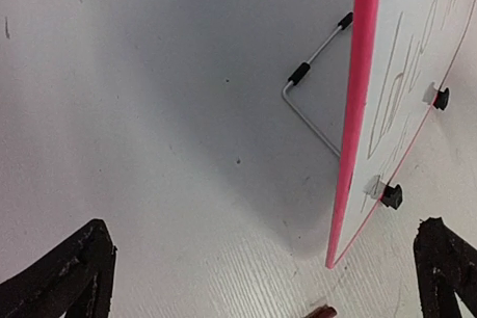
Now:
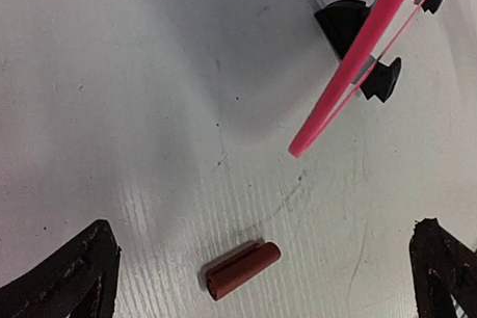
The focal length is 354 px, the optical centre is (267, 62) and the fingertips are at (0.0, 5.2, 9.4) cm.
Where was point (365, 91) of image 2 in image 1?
[384, 202]
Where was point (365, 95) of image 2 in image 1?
[385, 204]
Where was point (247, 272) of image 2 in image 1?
out of view
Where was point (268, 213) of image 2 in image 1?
[328, 291]
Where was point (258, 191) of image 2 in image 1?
[320, 281]
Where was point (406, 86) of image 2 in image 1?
[425, 178]
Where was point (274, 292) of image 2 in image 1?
out of view
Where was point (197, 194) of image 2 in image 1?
[285, 291]
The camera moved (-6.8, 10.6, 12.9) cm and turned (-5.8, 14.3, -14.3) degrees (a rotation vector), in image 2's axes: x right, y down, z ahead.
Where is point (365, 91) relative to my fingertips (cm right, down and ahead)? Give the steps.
Same point in image 1: (384, 202)
Lens distortion: too large to triangulate
Estimated depth: about 23.8 cm
Right of the camera: about 6.8 cm
Down from the camera: about 2.1 cm
Offset = (right, down, depth) - fingertips = (6.8, 2.1, 23.8) - (0.0, 5.2, 9.4) = (6.8, -3.1, 14.4) cm
Between the fingers? no
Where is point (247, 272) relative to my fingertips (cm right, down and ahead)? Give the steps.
Same point in image 1: out of view, so can't triangulate
Estimated depth: about 15.1 cm
Right of the camera: about -1.0 cm
Down from the camera: about 10.2 cm
Offset = (right, down, depth) - fingertips = (-1.0, 10.2, 15.1) - (0.0, 5.2, 9.4) = (-1.0, 5.0, 5.7) cm
Between the fingers? no
